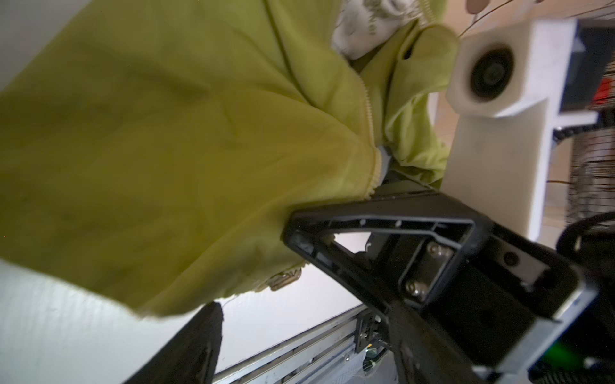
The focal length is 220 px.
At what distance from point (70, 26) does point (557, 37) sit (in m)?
0.231

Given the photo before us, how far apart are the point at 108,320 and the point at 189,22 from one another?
192 millimetres

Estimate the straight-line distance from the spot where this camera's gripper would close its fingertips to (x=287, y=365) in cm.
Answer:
24.2

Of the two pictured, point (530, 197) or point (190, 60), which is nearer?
point (530, 197)

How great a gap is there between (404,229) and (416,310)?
4.4 centimetres

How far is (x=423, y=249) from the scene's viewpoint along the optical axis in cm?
11.0

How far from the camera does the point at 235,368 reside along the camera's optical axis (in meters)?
0.221

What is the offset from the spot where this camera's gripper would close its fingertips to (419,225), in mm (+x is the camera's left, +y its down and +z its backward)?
(-53, -36, -6)

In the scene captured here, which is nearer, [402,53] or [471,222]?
[471,222]

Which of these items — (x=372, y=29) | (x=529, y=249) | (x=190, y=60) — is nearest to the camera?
(x=529, y=249)

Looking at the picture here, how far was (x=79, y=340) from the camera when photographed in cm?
13.3

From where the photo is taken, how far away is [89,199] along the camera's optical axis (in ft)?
0.399

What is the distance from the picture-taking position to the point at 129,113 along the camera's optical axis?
0.133 m

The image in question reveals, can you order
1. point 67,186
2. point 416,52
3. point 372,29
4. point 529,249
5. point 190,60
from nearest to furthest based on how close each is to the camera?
point 529,249 → point 67,186 → point 190,60 → point 416,52 → point 372,29

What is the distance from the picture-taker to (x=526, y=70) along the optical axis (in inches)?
3.67

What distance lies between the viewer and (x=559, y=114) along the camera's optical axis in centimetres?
9.8

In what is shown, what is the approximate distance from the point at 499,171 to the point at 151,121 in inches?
8.09

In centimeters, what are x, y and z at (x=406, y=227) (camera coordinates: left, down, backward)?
(-4.6, 1.5, -9.9)

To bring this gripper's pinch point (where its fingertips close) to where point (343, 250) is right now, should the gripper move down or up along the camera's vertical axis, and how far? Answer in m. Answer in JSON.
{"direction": "up", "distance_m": 0.022}

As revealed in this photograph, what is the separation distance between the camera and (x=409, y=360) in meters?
0.085

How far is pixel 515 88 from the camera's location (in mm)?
96

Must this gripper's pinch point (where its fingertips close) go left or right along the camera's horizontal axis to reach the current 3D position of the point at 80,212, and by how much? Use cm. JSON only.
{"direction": "left", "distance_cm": 12.7}

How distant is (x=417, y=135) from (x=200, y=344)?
40.5 cm

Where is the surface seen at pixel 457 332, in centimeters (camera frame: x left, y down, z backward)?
(-7.0, 6.1, -10.0)

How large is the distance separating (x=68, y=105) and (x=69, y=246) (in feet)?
0.238

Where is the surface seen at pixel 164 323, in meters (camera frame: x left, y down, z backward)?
(0.112, 0.097, -0.168)
